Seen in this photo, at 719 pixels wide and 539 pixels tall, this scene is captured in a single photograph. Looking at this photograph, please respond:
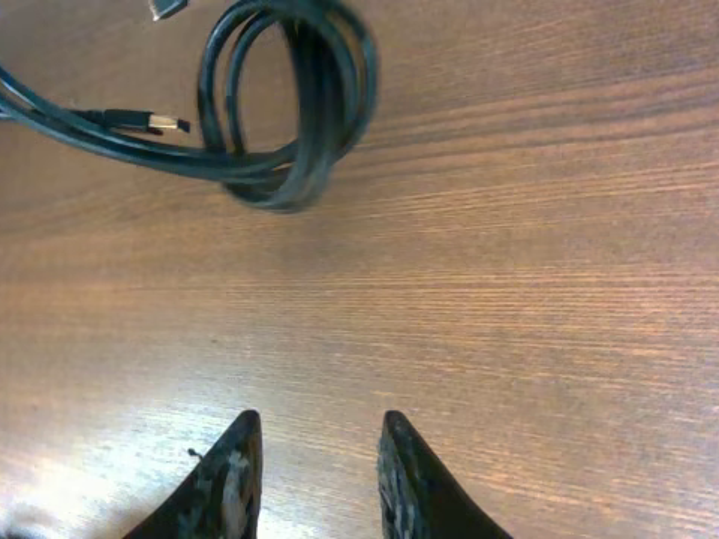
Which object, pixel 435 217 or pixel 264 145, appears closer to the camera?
pixel 435 217

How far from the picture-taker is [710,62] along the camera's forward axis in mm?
237

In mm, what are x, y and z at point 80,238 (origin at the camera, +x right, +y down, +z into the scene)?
(-269, -30, 446)

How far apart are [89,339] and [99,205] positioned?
12.5 centimetres

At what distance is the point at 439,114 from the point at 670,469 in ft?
0.706

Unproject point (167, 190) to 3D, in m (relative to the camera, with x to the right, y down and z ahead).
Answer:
(-0.161, -0.066, 0.395)

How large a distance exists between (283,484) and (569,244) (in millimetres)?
233

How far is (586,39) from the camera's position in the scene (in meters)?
0.261

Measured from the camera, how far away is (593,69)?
10.19 inches

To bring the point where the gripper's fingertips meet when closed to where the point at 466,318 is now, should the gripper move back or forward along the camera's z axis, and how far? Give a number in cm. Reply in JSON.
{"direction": "forward", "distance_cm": 18.4}

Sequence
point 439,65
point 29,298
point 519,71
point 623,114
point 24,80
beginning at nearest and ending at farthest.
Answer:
point 623,114 → point 519,71 → point 439,65 → point 29,298 → point 24,80

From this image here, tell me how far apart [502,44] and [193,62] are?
0.249 metres

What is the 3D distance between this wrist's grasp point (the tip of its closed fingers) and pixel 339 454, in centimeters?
22.9

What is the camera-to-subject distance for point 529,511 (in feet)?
0.847

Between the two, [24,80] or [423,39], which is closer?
[423,39]

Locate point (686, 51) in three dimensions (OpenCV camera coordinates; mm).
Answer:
(154, -103, 242)

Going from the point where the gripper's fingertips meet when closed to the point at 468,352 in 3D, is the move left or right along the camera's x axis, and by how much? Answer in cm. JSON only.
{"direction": "right", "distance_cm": 6.8}

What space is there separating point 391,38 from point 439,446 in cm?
25.2

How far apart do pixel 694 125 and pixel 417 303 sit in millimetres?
159

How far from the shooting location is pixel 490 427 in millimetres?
269

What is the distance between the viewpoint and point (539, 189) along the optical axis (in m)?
0.266

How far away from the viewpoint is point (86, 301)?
435mm

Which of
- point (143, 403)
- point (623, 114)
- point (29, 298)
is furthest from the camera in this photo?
point (29, 298)

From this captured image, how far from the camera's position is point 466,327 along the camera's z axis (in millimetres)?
279

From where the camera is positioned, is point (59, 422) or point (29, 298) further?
point (29, 298)

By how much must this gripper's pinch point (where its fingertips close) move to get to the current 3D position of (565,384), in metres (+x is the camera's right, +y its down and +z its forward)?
(0.112, 0.024, 0.160)

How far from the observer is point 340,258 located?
0.318 meters
